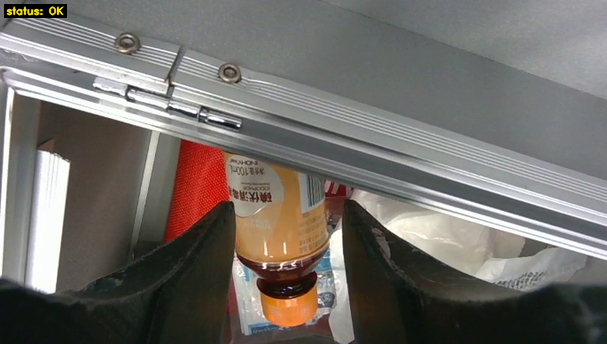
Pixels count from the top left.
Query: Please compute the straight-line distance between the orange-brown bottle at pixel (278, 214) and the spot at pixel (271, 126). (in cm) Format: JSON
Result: {"answer_cm": 8.1}
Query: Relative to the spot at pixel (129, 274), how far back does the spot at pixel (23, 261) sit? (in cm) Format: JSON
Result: {"answer_cm": 2.3}
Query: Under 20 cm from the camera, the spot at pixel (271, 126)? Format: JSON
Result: {"answer": true}
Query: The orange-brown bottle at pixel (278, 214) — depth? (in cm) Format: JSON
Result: {"answer_cm": 15.9}
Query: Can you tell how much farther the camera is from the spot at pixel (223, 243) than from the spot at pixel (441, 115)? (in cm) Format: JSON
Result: {"answer_cm": 2.9}
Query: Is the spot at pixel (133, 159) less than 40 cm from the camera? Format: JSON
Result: {"answer": true}
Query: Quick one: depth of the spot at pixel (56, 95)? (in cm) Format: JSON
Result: {"answer_cm": 7.8}
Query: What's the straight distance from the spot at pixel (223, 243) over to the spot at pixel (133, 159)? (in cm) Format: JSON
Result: {"answer_cm": 8.4}
